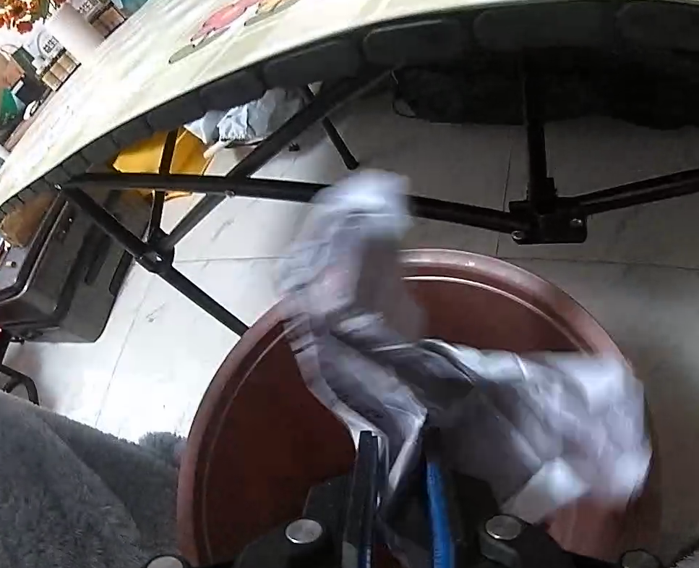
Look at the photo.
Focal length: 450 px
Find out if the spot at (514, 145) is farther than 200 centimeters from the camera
no
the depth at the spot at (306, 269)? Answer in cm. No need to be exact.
approximately 11 centimeters
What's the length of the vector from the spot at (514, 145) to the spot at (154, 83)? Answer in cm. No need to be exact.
approximately 67 centimeters
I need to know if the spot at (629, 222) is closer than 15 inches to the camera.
no
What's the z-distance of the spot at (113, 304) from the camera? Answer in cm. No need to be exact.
approximately 106 centimeters
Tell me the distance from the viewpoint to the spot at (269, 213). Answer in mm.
approximately 918 millimeters
